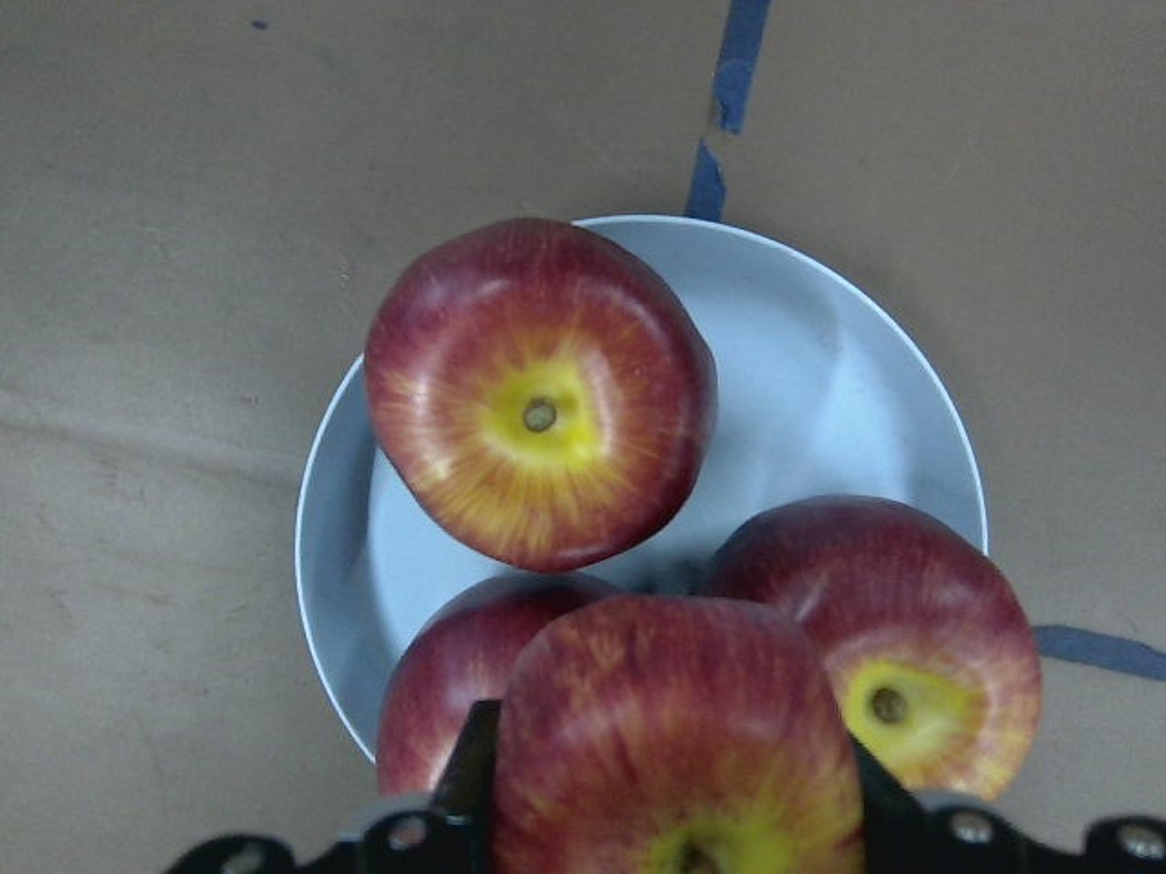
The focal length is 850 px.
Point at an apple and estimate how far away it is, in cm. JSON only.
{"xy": [540, 372], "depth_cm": 16.4}
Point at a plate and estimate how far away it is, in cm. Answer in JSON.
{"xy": [835, 405], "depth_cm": 22.8}
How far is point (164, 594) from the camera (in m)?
0.249
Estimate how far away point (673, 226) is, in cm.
20.6
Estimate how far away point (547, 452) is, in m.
0.166
